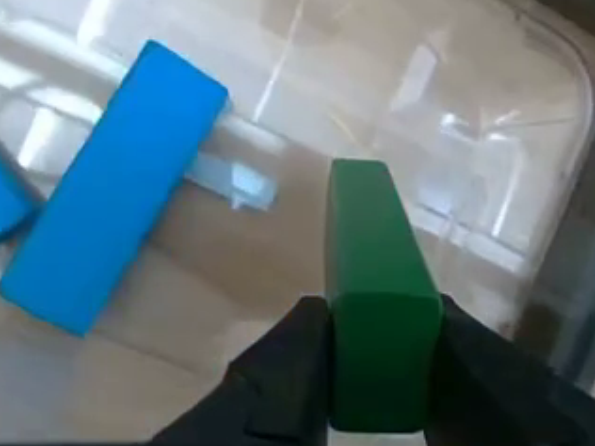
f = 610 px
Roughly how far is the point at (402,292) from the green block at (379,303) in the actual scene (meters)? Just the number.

0.004

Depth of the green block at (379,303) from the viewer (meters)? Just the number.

0.086

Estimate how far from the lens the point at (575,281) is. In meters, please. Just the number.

0.194

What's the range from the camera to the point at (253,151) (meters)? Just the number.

0.182

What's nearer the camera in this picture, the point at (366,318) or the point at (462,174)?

point at (366,318)

